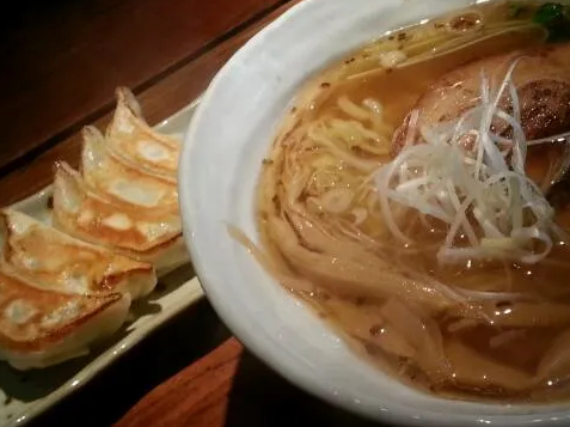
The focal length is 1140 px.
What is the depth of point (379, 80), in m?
0.467
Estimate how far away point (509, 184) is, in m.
0.383
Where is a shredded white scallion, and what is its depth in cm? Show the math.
Position in the image: (475, 183)
Edge pixels: (422, 128), (541, 257)
Size in pixels = √((541 - 422)² + (257 - 128)²) = 176 px
True size ≈ 6.0 cm
Distance = focal length · true size / size in pixels = 1140 · 6.0 / 176 = 38.9 cm
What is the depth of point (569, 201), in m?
0.382
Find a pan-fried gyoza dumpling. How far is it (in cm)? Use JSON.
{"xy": [28, 312], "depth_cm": 44.1}
